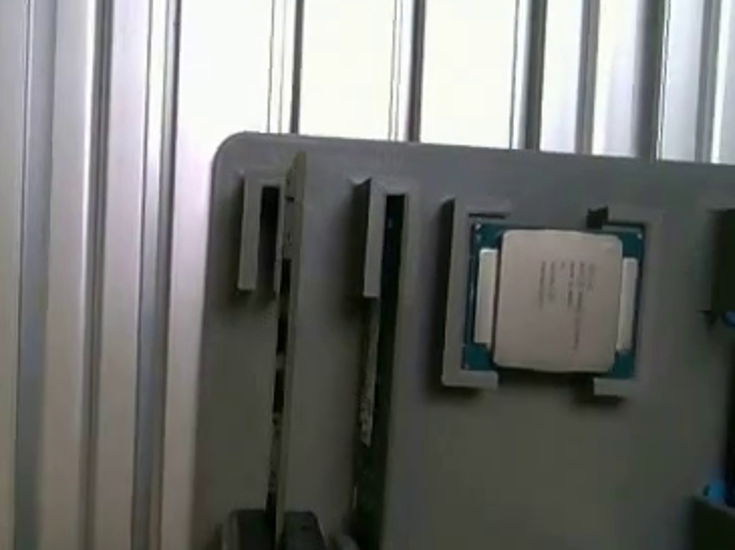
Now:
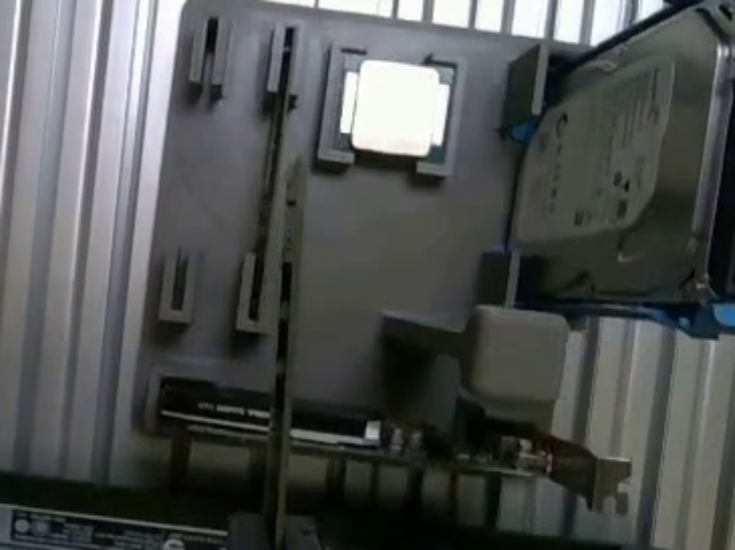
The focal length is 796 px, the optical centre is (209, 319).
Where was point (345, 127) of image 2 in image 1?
[482, 335]
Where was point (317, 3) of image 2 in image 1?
[416, 127]
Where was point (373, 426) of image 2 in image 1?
out of view
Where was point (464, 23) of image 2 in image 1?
[640, 147]
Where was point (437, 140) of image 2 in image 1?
[623, 343]
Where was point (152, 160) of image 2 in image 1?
[183, 384]
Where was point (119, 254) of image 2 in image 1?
[142, 531]
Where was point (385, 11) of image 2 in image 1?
[521, 137]
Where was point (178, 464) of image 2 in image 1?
out of view
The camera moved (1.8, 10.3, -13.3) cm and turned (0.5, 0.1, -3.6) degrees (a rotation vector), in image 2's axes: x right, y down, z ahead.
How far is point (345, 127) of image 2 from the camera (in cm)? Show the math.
In image 1: (482, 335)
Lens distortion: small
With the camera's turn undone = (482, 335) rotated by (-0.5, -0.1, 3.6) degrees = (479, 359)
Shift in y = 359 - 127 = 232 px
Pixels from centre = 359 - 319 = 40 px
Depth = (focal length * move down - pixels from centre * move ahead) / shift = (796 * 10.3 - 40 * (-13.3)) / 232 = (8198.8 - (-532)) / 232 = 8730.8 / 232 = 37.6 cm
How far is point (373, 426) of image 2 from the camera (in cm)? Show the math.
In image 1: out of view, so can't triangulate
Depth: about 31.8 cm
